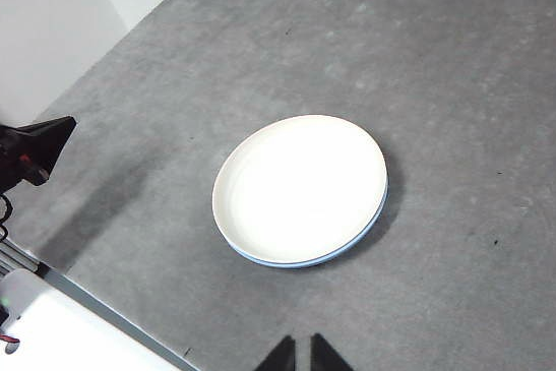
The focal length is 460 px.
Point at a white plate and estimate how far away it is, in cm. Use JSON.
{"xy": [300, 190], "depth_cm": 53.6}
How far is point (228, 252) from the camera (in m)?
0.529
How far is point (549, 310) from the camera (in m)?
0.402
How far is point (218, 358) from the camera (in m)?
0.460
